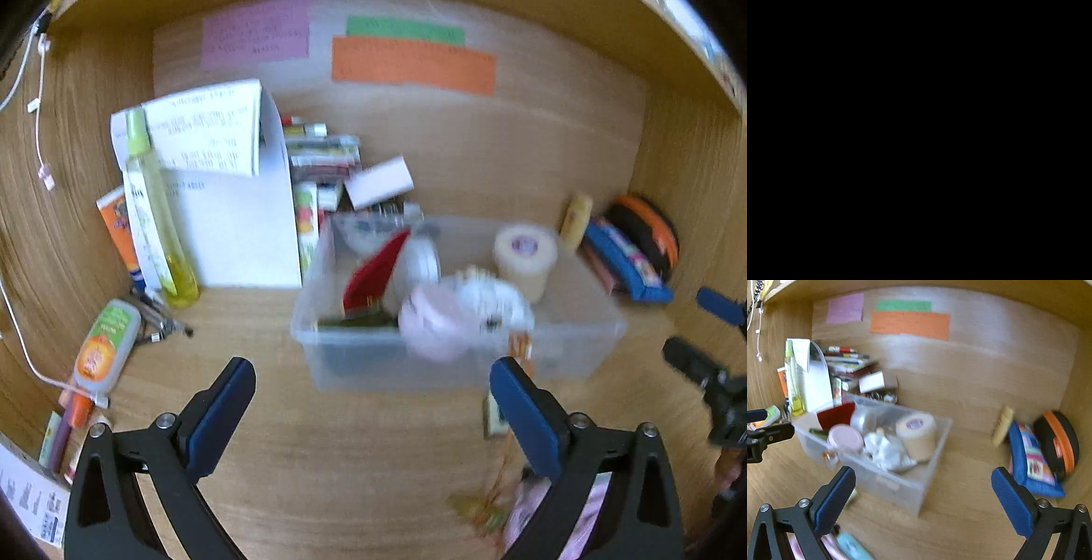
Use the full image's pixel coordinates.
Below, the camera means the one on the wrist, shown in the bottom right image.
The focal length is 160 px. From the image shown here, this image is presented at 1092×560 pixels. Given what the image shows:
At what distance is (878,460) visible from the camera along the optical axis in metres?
0.239

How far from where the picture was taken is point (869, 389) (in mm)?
368

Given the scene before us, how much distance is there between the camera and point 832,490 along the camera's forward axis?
7.4 centimetres

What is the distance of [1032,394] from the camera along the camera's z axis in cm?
31.8

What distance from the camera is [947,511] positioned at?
0.214m

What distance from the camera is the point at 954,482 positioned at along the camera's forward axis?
26.3 cm

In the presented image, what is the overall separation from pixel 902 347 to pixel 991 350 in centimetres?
20.9

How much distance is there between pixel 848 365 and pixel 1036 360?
43.1 centimetres

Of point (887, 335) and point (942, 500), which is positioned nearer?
point (942, 500)

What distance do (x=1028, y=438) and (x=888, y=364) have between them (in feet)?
1.236

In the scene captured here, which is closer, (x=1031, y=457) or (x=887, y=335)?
(x=1031, y=457)

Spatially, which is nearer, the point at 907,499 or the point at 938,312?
the point at 907,499

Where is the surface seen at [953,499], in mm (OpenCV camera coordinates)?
(54, 125, 234)

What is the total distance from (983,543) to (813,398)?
49.2cm

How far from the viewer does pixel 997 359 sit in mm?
316

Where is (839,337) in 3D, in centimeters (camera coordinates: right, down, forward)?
(-24.3, -25.3, 40.7)

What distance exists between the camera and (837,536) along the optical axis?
0.154 meters
